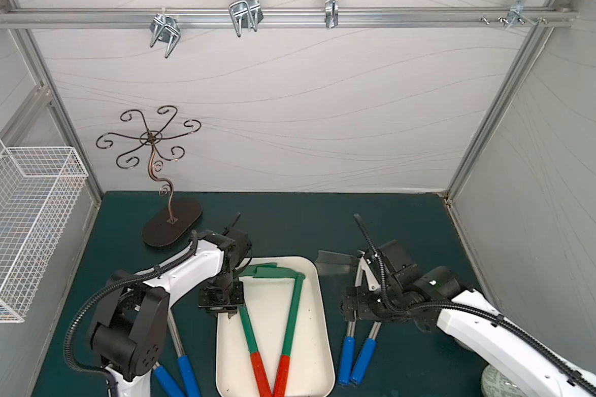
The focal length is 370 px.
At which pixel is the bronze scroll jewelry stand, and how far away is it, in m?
(151, 143), 0.928 m
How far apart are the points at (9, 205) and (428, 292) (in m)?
0.818
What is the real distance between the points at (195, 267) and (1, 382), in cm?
55.2
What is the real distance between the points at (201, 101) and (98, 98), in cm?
27.4
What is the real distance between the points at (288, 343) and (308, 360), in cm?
6.1
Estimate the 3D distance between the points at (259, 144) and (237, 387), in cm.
68.7
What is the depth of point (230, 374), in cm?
85.6
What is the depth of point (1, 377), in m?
0.799
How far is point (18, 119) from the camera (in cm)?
84.1
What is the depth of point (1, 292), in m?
0.550
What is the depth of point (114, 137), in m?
0.928
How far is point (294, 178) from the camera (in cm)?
122.9
